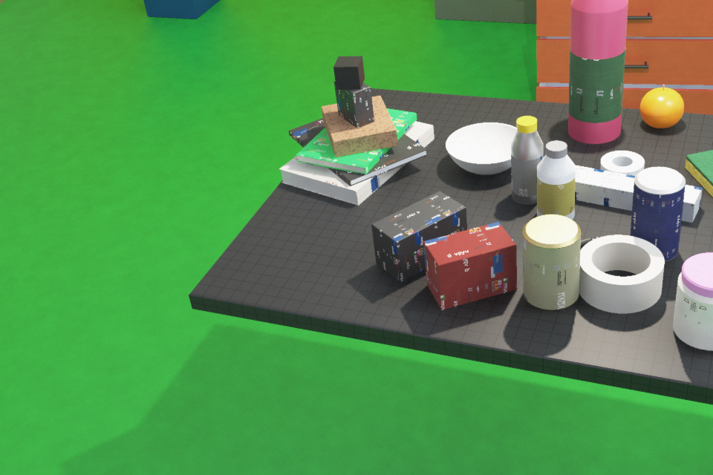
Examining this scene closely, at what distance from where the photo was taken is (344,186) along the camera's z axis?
1506 millimetres

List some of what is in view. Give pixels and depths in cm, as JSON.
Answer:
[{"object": "box", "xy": [411, 233], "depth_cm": 130.4}]

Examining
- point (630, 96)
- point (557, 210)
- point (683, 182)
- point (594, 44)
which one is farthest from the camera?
point (630, 96)

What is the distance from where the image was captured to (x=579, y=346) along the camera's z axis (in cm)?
118.5

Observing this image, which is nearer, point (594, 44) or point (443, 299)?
point (443, 299)

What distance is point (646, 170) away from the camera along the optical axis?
127.5 cm

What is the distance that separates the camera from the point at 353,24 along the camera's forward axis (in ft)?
13.632

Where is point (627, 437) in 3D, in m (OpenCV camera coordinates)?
(0.601, 0.444, 2.075)

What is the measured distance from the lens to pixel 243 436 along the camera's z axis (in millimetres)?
2208

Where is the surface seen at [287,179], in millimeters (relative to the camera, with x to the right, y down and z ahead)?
(-117, -97, 1582)

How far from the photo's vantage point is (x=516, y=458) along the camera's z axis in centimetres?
206.2

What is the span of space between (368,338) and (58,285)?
1762mm

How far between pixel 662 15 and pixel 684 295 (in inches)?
78.40

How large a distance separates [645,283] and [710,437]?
3.321 ft

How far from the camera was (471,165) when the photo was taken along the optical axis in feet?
4.918

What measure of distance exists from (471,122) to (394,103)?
0.556 feet

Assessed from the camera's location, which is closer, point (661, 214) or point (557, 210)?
point (661, 214)

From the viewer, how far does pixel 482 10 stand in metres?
3.990
